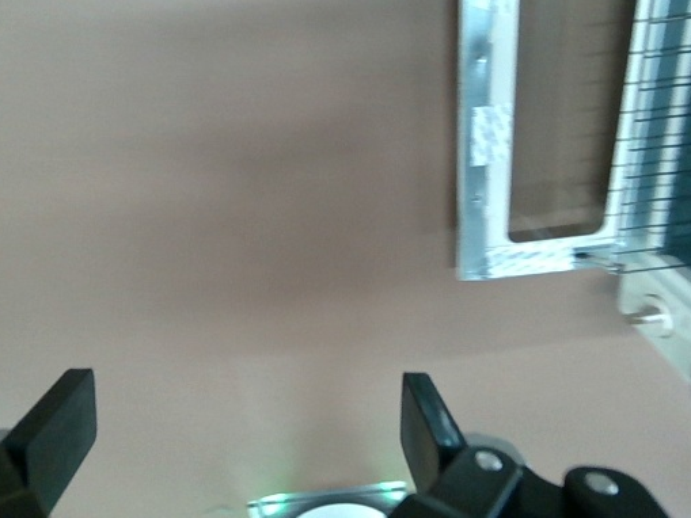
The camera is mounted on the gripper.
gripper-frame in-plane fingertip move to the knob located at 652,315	right: 31.3 centimetres, down: 8.5 centimetres
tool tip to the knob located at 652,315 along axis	27.5 centimetres
